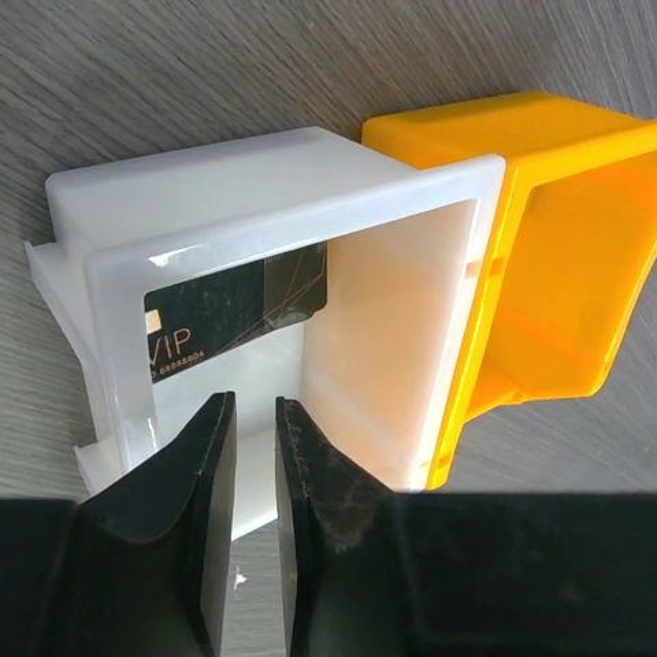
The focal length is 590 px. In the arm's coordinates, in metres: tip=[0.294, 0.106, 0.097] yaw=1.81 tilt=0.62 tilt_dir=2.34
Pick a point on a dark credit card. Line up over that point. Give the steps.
Dark credit card: pixel (216, 311)
Going straight down, the gripper lands at: (154, 299)
Gap right in the picture ≈ 0.023 m
Gap up in the picture ≈ -0.012 m
Picture right, in the arm's axes = (cos(yaw), sin(yaw)) = (cos(1.81), sin(1.81)) = (-0.237, 0.972)
Picture up, in the arm's axes = (-sin(yaw), cos(yaw)) = (-0.972, -0.237)
Move = gap right * picture right + gap up * picture up = 0.023 * (-0.237, 0.972) + (-0.012) * (-0.972, -0.237) = (0.006, 0.025) m
New position = tip + move = (0.294, 0.106) + (0.006, 0.025) = (0.300, 0.131) m
Distance to move = sqrt(0.006^2 + 0.025^2) = 0.026 m
Lined up before moving (within 0.02 m)? 0.026 >= 0.02, so no
